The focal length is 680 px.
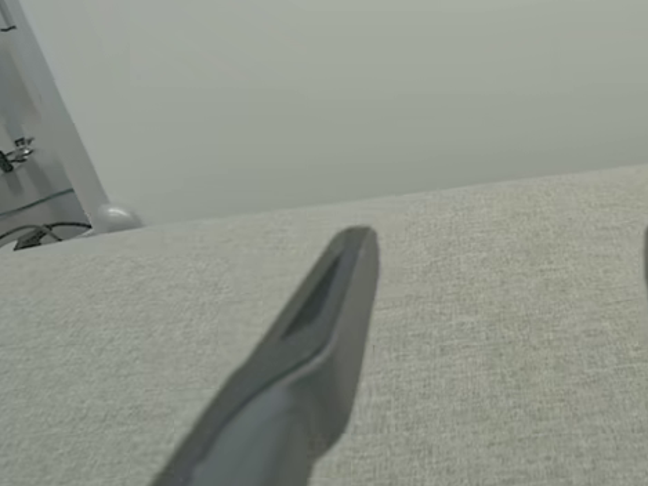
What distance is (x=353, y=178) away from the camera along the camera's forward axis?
2.129ft

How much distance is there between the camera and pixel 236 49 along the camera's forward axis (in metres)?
0.594

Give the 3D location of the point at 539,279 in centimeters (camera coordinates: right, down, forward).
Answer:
(9.2, 1.6, 28.1)

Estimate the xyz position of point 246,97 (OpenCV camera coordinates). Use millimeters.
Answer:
(-66, -130, 620)

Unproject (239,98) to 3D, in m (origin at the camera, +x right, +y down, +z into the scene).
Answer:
(-0.072, -0.129, 0.622)

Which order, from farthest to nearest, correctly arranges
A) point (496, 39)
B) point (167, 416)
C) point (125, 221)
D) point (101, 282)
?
1. point (125, 221)
2. point (496, 39)
3. point (101, 282)
4. point (167, 416)

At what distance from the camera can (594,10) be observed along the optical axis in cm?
50.2

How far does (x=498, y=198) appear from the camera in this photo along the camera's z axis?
1.166 feet

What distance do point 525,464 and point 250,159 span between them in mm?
492

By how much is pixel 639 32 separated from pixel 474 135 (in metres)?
0.168

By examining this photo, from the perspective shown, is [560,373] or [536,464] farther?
[560,373]

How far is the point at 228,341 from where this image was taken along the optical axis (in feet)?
0.985

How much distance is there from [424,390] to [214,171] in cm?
46.9

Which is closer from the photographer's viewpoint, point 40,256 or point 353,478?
point 353,478

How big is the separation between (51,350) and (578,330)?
0.229 meters

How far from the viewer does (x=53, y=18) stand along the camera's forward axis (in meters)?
0.613

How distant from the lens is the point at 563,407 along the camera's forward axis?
0.725 ft

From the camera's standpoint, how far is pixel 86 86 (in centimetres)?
64.7

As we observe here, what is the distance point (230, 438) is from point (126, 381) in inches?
9.28

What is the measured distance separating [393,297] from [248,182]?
40.3cm

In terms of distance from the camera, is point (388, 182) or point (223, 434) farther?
point (388, 182)

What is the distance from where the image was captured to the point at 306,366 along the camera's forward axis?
0.260 ft

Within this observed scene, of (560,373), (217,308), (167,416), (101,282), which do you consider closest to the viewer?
(560,373)
